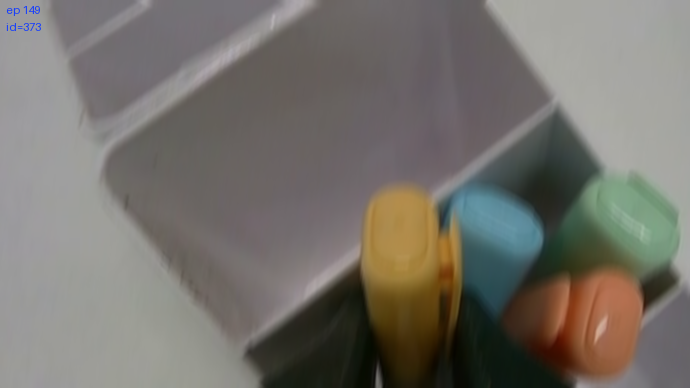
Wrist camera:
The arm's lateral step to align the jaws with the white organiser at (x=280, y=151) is 3.7cm to the left.
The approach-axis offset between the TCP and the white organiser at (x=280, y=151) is 3.9cm.
